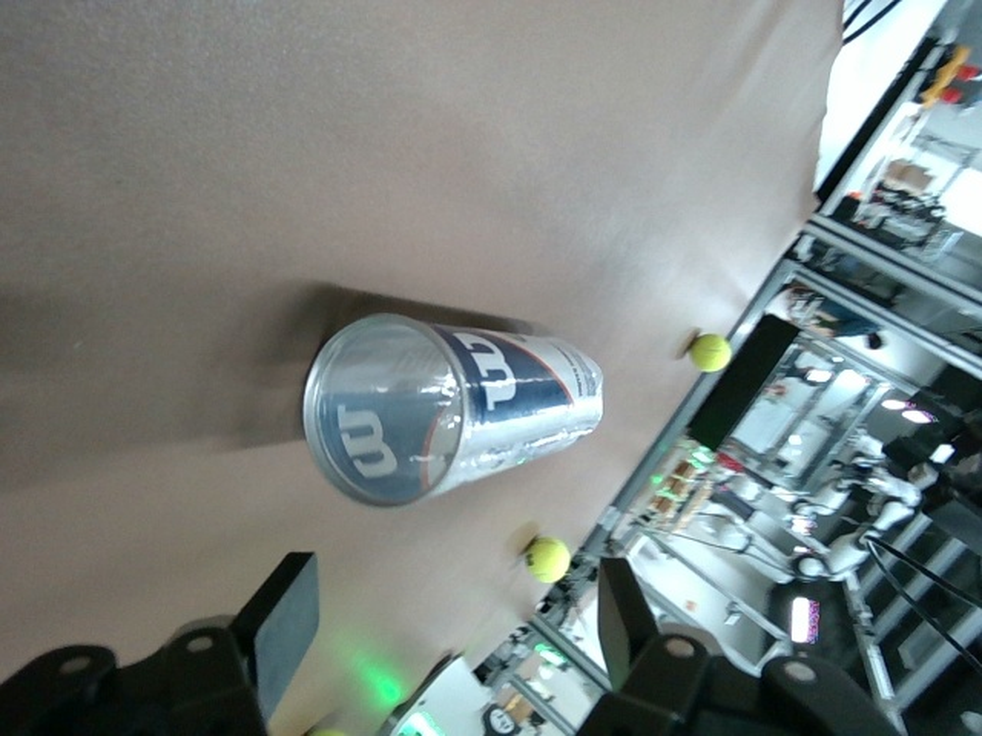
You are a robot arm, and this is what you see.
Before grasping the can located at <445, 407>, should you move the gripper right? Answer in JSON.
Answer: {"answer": false}
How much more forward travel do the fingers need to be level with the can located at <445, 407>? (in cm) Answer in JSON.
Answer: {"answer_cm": 8.9}
